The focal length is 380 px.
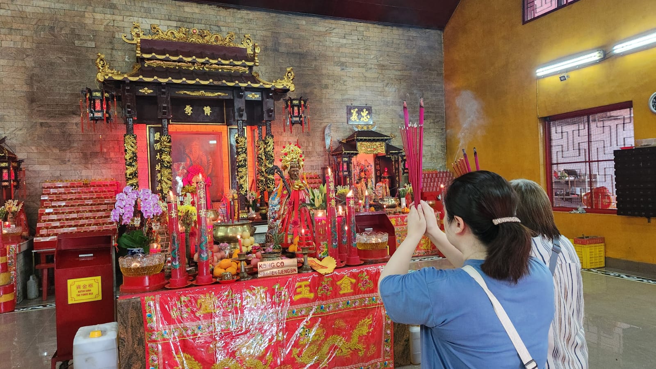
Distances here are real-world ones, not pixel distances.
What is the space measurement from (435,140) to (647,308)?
22.1ft

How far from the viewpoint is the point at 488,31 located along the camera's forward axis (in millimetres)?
8562

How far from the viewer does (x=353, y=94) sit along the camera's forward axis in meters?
9.44

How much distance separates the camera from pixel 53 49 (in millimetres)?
7113

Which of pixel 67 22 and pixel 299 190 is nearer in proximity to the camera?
pixel 299 190

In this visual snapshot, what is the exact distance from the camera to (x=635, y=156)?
540 centimetres

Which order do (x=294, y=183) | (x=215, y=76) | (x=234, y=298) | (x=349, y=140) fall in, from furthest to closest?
(x=349, y=140), (x=215, y=76), (x=294, y=183), (x=234, y=298)

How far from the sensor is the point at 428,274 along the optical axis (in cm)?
104

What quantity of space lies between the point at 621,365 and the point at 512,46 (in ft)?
22.3

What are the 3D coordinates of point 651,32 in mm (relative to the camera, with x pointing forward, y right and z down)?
(5398, 4551, -2144)

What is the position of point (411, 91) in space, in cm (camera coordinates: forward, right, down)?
(1005, 220, -243)

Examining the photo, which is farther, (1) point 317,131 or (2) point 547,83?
(1) point 317,131

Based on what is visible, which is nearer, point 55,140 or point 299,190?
point 299,190

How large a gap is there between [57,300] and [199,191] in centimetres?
137

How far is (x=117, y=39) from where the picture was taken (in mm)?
7594

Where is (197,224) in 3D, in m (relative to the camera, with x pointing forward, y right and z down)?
(2.30, -0.78, 0.24)

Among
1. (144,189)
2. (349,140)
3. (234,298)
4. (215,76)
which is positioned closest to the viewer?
(234,298)

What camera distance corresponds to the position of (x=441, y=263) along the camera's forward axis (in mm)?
6551

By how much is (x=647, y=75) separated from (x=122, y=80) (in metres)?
7.89

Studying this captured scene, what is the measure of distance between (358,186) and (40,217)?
228 inches

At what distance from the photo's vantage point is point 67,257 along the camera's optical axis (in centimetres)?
274

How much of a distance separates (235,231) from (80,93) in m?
6.14

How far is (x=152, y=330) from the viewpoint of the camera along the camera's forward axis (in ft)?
6.82
